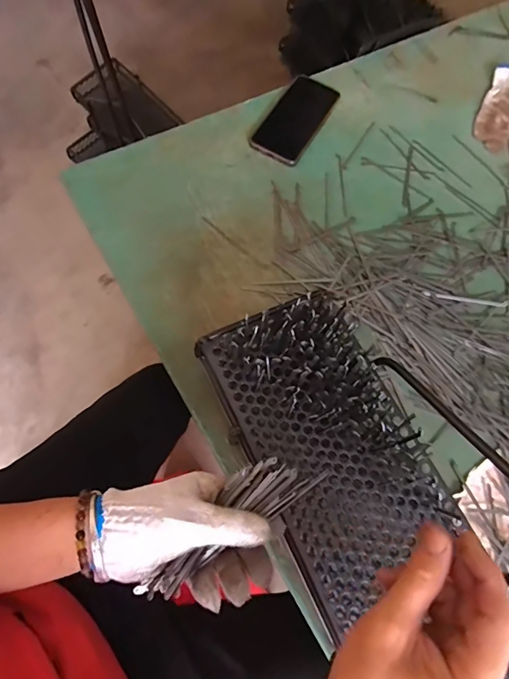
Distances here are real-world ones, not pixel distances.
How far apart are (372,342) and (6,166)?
1.401m

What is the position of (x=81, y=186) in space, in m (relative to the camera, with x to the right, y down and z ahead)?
(-0.237, -0.209, 0.591)

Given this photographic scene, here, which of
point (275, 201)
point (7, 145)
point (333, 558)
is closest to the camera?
point (333, 558)

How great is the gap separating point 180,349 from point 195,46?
169.9 centimetres

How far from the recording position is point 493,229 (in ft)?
1.975

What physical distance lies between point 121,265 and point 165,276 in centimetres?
6.7

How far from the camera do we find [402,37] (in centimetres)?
75.0

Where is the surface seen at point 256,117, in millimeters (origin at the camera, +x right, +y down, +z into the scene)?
(3, -324, 632)

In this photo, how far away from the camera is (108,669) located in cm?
37.7

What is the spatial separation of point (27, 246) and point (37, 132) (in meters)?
0.461

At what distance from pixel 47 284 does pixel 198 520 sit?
107.4 cm

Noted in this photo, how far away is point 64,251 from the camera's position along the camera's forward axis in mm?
1216

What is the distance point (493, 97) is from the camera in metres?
0.694

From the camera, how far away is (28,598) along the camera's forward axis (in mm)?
348

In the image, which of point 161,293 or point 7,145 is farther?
point 7,145

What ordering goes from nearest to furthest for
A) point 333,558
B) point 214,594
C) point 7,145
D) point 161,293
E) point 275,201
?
point 214,594 < point 333,558 < point 161,293 < point 275,201 < point 7,145

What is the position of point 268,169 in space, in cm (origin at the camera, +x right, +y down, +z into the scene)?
(2.0, -23.9, 61.0)

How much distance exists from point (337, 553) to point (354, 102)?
2.084 ft

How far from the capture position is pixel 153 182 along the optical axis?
0.581m

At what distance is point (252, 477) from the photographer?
13.91 inches

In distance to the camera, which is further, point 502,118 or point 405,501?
point 502,118

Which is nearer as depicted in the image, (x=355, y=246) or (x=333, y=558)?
(x=333, y=558)

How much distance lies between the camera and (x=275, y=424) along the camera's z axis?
15.15 inches
